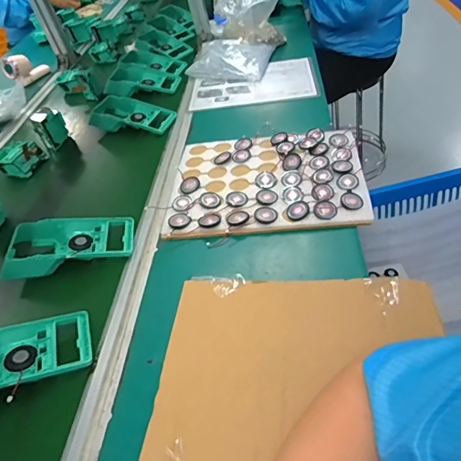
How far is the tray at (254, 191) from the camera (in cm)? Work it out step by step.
Edge pixels: (163, 222), (371, 205)
Real span ≈ 35.5 cm
Apparent span = √((371 − 163)² + (222 − 205)²) = 209 px
Focal length ≈ 410 px
Depth = focal length × real span ÷ apparent span = 410 × 35.5 ÷ 209 = 69.6 cm
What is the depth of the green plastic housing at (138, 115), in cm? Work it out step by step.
Edge pixels: (92, 111), (174, 121)
Real span ≈ 18.9 cm
Apparent span = √((174 − 92)² + (121 − 111)²) = 83 px
Depth = focal length × real span ÷ apparent span = 410 × 18.9 ÷ 83 = 93.4 cm
